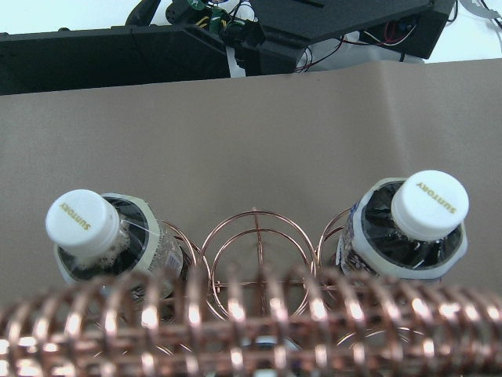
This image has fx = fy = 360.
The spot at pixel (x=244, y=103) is 0 cm above the table.
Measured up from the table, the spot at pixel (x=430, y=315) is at 26 cm.
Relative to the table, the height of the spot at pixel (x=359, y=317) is 26 cm.
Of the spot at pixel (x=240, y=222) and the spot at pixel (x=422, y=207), the spot at pixel (x=422, y=207) is higher.
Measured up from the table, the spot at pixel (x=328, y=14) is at 4 cm.
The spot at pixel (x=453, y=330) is 26 cm above the table.
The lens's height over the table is 38 cm.
